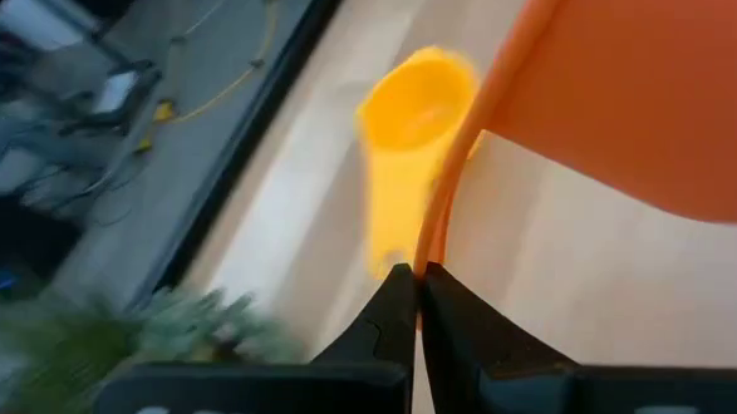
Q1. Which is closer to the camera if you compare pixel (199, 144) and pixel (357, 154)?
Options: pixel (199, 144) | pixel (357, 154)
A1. pixel (357, 154)

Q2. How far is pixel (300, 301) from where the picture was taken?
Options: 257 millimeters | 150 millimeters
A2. 257 millimeters

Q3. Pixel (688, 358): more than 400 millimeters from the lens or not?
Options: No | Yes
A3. No

